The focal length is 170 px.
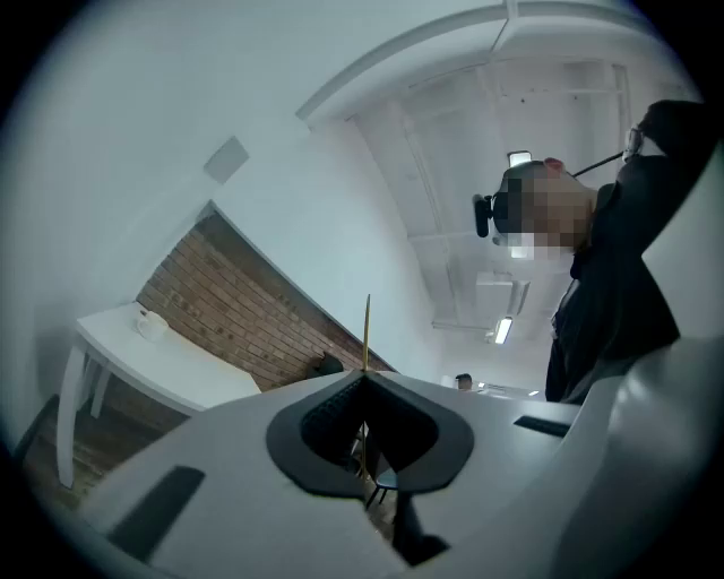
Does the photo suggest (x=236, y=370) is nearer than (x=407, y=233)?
Yes

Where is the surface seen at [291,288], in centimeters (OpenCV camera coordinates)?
(-53.5, 0.3, 123.3)

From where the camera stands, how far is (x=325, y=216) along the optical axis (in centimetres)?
126.7

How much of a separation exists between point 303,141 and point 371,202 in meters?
0.909

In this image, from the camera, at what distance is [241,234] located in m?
0.845

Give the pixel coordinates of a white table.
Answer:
(170, 369)

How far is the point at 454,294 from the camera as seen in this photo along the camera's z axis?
120.05 inches

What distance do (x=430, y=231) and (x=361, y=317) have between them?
1.617 m

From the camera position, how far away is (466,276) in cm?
260.8

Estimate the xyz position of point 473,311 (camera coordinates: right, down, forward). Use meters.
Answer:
(2.304, 0.479, 3.158)

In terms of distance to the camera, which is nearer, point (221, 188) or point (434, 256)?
point (221, 188)

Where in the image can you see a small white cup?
[145,323]

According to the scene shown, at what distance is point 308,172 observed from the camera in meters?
1.110

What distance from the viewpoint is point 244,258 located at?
37.80 inches

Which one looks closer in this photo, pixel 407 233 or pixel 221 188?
pixel 221 188

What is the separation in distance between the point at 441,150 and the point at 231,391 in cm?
257.4

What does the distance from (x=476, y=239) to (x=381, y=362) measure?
7.086 ft

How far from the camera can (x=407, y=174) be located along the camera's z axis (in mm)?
1799

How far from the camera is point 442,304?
341.7 cm
